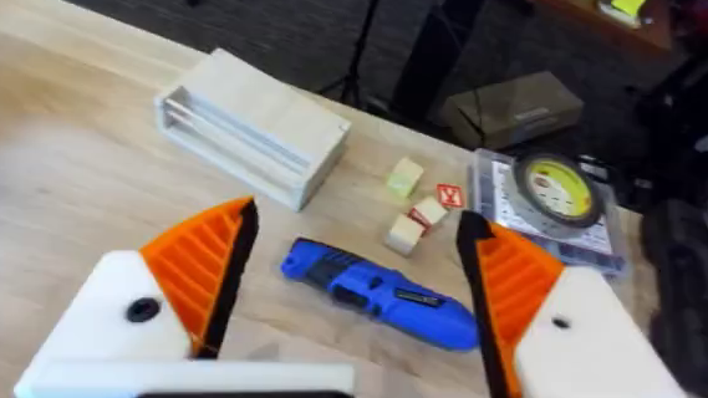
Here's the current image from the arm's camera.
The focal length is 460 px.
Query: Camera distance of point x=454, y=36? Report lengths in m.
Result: 1.425 m
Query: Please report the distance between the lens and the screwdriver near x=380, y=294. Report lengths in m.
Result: 0.427 m
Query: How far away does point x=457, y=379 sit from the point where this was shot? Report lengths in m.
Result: 0.444 m
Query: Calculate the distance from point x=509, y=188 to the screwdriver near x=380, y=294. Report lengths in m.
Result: 0.219 m
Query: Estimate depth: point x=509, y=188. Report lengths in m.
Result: 0.538 m
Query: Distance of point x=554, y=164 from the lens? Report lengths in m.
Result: 0.557 m
